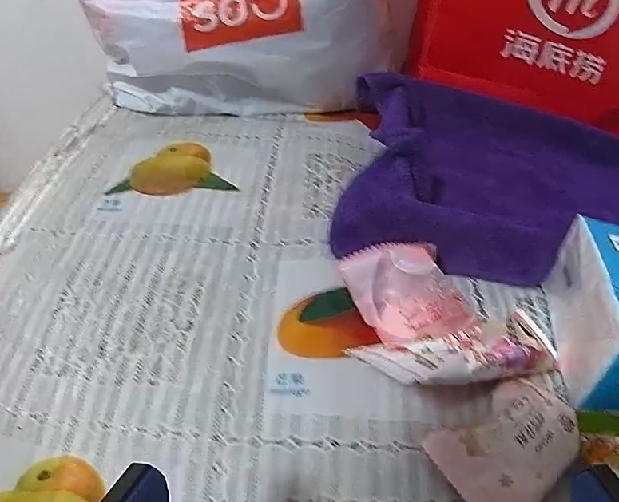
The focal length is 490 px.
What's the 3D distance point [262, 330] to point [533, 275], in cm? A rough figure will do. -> 15 cm
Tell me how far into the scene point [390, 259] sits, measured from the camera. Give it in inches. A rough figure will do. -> 9 in
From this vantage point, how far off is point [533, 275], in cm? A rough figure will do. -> 26 cm
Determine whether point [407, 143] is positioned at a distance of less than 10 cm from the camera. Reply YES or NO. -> NO
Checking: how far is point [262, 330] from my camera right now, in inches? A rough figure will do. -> 9 in
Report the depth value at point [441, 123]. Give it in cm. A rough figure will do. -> 39 cm
